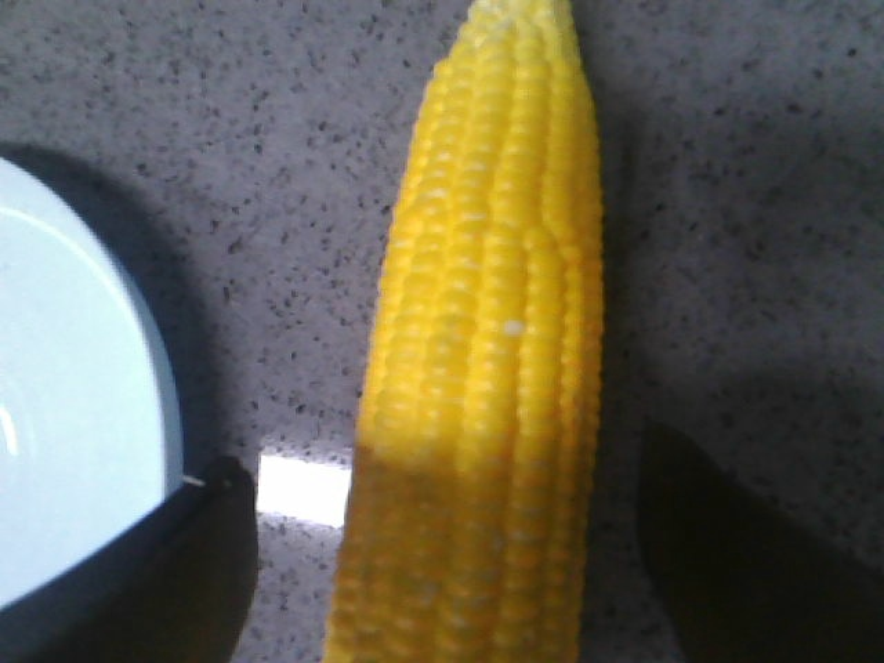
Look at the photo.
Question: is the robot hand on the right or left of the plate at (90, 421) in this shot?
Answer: Right.

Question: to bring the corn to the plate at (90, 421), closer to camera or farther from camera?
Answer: Farther.

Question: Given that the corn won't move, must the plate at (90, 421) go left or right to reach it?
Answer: Right.

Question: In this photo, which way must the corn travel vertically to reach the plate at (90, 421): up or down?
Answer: Up.

